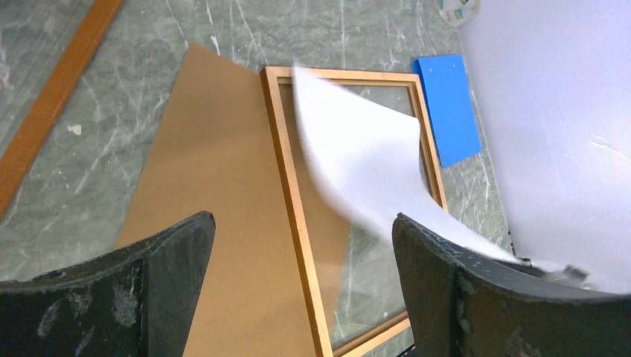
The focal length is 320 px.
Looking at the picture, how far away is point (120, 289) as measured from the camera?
0.256ft

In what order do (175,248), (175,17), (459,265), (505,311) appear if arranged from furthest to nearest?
(175,17) → (175,248) → (459,265) → (505,311)

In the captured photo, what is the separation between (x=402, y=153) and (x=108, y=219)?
0.474 meters

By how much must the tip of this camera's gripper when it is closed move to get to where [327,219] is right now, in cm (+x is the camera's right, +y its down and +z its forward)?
(2.5, 4.1, 34.2)

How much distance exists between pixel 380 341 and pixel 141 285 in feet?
1.584

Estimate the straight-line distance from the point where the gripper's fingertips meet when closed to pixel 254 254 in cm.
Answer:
29.6

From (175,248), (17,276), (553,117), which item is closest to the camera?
(175,248)

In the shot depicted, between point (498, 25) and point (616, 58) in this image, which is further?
point (498, 25)

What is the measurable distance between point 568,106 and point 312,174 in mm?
577

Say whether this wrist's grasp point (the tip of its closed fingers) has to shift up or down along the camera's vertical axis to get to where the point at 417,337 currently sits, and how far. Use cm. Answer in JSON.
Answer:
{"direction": "down", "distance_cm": 3.8}

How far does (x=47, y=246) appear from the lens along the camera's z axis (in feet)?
1.040

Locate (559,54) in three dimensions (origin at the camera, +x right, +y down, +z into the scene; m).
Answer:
(0.506, -0.261, 0.657)

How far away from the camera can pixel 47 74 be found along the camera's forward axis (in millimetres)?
333

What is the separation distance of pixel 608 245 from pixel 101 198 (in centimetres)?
89.8

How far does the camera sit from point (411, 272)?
0.119m

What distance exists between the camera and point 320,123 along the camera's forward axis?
508 mm

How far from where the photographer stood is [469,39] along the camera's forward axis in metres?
0.798

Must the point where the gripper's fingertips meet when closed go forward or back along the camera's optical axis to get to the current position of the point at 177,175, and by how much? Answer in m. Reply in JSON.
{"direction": "forward", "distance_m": 0.240}

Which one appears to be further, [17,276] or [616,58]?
[616,58]

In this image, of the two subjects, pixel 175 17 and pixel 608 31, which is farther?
pixel 608 31

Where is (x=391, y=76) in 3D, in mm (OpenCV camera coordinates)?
(140, -192, 588)

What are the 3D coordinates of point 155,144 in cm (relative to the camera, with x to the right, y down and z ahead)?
(-19.0, -4.3, 38.0)

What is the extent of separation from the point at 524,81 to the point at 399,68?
1.038 ft

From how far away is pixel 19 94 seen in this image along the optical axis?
1.050 ft

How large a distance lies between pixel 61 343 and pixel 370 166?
520 mm

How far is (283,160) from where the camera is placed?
1.464 ft

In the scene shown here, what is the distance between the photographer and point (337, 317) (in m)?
0.481
